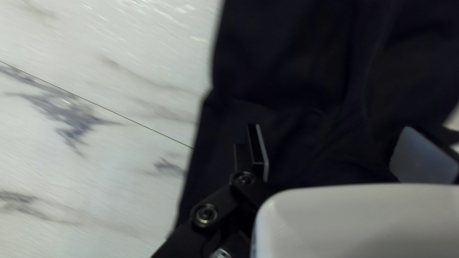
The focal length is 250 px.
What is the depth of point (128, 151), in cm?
23.2
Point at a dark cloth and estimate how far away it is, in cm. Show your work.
Pixel: (337, 68)
Opposite edges: (201, 112), (450, 112)
Apparent size = 450 − 201 = 249 px
True size ≈ 20.0 cm
Distance = focal length × true size / apparent size = 250 × 20.0 / 249 = 20.1 cm
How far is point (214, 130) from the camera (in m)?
0.219
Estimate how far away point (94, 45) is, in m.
0.206
